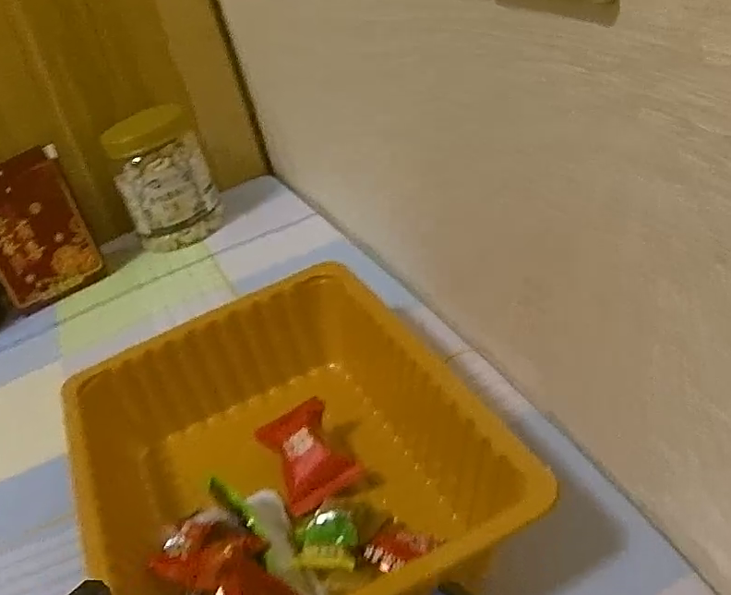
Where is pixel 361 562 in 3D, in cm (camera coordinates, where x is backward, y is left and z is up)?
(-33.5, 0.0, -13.4)

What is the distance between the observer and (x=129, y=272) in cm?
70.5

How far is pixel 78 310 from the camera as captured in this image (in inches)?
26.14

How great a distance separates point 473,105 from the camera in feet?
1.172

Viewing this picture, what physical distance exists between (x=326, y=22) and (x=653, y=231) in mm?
316

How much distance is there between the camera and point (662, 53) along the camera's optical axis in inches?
8.68

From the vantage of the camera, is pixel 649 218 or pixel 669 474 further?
pixel 669 474

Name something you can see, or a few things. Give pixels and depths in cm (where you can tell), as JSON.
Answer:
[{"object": "snacks", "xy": [273, 539]}, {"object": "tray", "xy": [199, 335], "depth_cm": 45.9}]

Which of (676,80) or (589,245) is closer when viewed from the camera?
(676,80)

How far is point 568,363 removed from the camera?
1.208 feet

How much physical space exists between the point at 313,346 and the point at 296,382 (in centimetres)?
2.8

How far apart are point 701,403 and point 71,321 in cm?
58.2

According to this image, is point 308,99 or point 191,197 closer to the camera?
point 308,99

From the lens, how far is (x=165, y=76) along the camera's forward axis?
73.6cm

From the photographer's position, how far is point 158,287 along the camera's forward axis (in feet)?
2.174

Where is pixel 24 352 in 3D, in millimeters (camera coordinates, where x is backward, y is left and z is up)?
(-624, 334, -46)

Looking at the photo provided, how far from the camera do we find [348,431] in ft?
1.424

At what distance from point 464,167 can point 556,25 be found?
13.7cm
